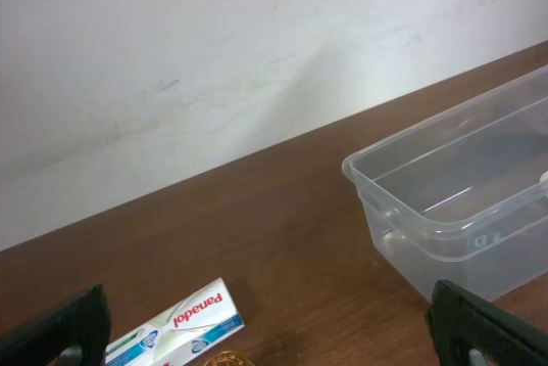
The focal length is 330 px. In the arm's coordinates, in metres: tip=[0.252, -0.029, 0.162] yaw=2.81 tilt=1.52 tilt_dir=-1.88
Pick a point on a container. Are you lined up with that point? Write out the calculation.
Container: at (469, 227)
Where the gripper would land if lowered straight down: below the image
Error right in the image ≈ 0.101 m
Error up in the image ≈ 0.093 m
Image right, in the arm's axes = (cos(yaw), sin(yaw)) = (cos(2.81), sin(2.81)) = (-0.946, 0.326)
Image up, in the arm's axes = (-sin(yaw), cos(yaw)) = (-0.326, -0.946)
Move = error right · image right + error up · image up = 0.101 · (-0.946, 0.326) + 0.093 · (-0.326, -0.946) = (-0.126, -0.055) m
Target = tip + move = (0.252, -0.029) + (-0.126, -0.055) = (0.126, -0.084) m
Length of the move = √((-0.126)² + (-0.055)²) = 0.137 m
Lined up (within 0.02 m)? 0.137 ≥ 0.02, so no
